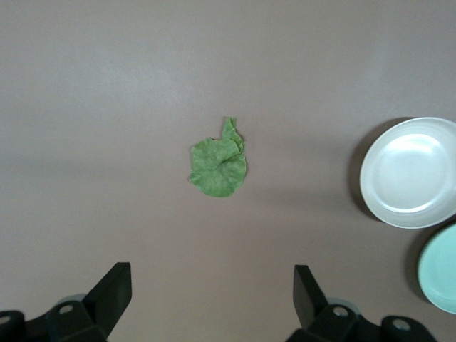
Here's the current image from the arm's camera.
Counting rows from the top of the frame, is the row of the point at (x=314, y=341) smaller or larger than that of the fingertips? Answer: larger
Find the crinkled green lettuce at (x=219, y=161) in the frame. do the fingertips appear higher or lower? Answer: lower
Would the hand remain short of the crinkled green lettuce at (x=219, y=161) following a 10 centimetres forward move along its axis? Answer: yes
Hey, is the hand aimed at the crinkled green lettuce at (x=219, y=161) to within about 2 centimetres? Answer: no
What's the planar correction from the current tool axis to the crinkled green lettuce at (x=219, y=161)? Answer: 1.0 centimetres left, 5.6 centimetres up
